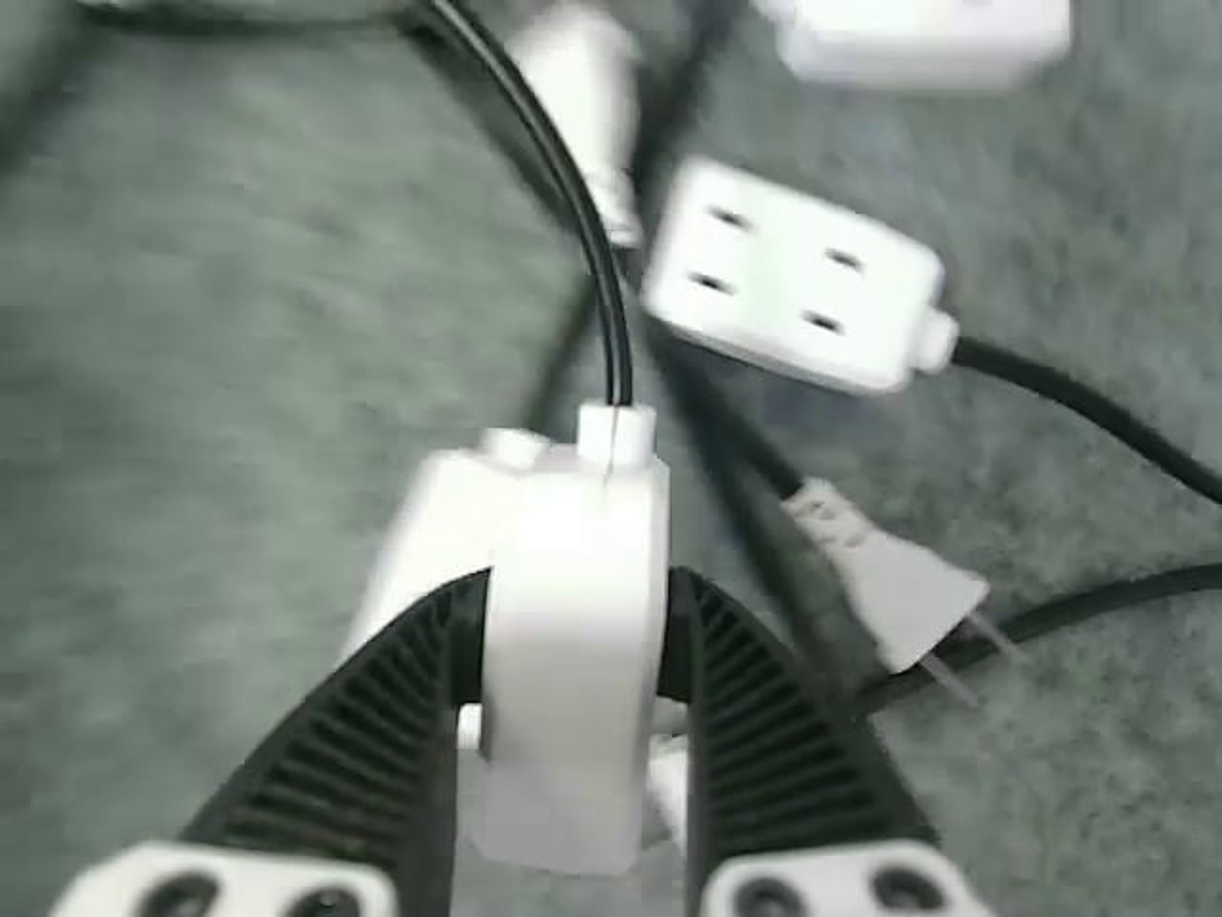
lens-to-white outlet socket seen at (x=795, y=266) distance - 6 inches
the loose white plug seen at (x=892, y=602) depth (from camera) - 7 inches
